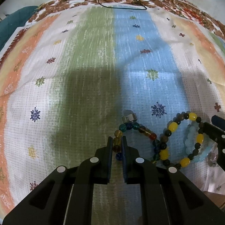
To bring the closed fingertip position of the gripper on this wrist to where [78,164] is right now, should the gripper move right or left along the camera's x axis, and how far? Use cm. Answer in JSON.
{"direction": "left", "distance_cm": 4.7}

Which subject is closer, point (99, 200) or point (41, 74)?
point (99, 200)

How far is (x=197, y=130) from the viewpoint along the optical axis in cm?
11.9

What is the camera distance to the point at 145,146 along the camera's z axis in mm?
125

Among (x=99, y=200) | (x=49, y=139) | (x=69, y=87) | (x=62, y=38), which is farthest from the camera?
(x=62, y=38)

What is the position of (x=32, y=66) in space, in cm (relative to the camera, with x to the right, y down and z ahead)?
(-17.3, -9.9, 16.7)

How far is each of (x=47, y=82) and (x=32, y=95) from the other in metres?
0.037

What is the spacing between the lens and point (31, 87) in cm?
14.9

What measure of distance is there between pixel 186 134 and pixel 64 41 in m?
0.304

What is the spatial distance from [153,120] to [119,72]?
0.089 meters

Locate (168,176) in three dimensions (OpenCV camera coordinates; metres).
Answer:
(0.037, 0.042, 0.054)

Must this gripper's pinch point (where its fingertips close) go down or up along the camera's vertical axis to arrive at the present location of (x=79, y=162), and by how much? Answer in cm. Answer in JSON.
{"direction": "down", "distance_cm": 2.4}

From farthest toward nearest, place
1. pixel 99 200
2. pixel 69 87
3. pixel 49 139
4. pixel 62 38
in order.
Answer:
pixel 62 38 → pixel 69 87 → pixel 49 139 → pixel 99 200

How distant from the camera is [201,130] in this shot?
0.368 ft

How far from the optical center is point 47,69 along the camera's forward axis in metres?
0.162

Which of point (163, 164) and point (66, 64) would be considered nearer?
point (163, 164)

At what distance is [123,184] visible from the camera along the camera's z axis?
0.108 meters

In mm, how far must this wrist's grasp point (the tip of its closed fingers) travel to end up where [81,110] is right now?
62

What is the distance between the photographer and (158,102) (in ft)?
0.463

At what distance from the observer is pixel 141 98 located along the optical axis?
0.471 ft

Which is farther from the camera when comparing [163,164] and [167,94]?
[167,94]

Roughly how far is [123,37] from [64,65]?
0.443 feet

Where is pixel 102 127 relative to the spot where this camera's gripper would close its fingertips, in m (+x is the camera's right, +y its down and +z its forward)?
(-0.018, -0.018, 0.003)

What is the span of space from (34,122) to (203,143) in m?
0.269

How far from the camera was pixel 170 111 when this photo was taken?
0.449 ft

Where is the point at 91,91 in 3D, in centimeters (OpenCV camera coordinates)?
(-3.0, -3.0, 14.8)
